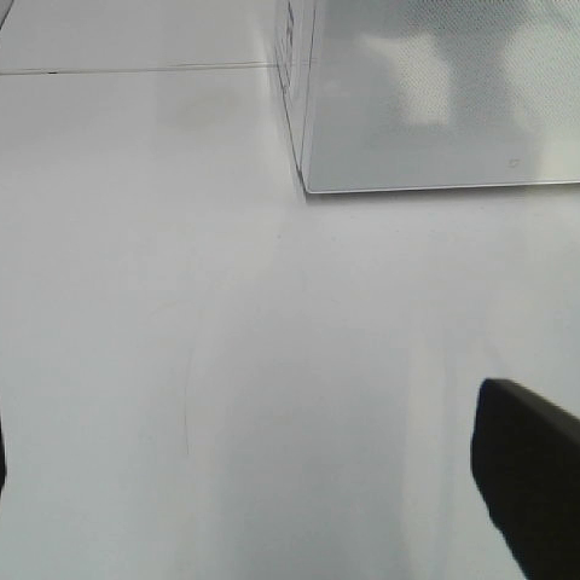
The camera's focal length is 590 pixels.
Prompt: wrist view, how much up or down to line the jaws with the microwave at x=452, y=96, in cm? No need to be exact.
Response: up by 3

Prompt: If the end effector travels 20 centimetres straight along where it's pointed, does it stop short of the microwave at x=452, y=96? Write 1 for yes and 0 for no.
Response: 1

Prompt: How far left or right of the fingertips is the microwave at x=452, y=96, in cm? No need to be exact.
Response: right by 17

